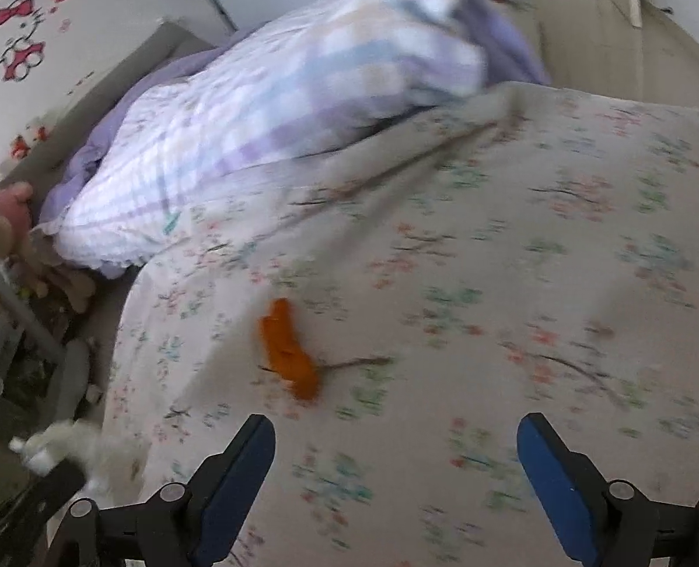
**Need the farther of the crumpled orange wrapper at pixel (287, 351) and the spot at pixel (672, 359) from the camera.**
the crumpled orange wrapper at pixel (287, 351)

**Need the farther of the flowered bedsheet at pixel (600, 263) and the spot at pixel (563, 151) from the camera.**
the spot at pixel (563, 151)

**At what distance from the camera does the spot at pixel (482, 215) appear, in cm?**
The spot at pixel (482, 215) sits about 21.2 centimetres away.

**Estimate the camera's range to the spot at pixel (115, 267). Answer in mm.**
About 1006 millimetres.

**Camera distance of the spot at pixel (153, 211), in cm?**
Looks like 49.1 centimetres.

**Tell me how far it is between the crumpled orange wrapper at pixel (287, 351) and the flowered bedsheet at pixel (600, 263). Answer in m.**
Close to 0.182 metres.

